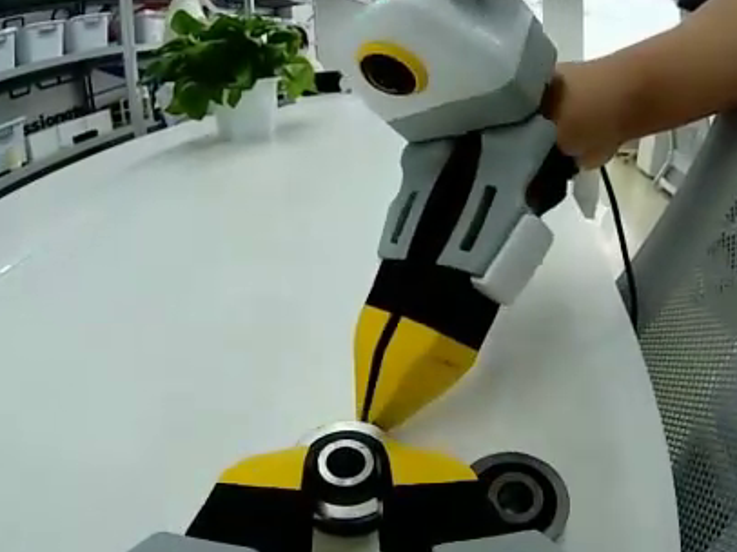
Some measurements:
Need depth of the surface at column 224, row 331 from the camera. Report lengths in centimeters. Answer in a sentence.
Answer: From where the picture was taken, the surface at column 224, row 331 is about 21.3 cm away.
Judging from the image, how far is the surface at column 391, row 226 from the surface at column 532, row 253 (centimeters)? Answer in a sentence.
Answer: The straight-line distance between the surface at column 391, row 226 and the surface at column 532, row 253 is 7.3 cm.
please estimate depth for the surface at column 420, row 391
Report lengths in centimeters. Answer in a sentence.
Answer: The estimated depth of the surface at column 420, row 391 from the camera is 13.3 cm.
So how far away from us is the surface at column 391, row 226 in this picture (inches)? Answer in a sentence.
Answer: Relative to the camera, the surface at column 391, row 226 sits at a depth of 6.9 in.
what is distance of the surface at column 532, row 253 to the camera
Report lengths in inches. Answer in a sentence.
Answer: In this image, the depth of the surface at column 532, row 253 is roughly 4.8 in.
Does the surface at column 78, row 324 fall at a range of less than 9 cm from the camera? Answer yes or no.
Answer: no
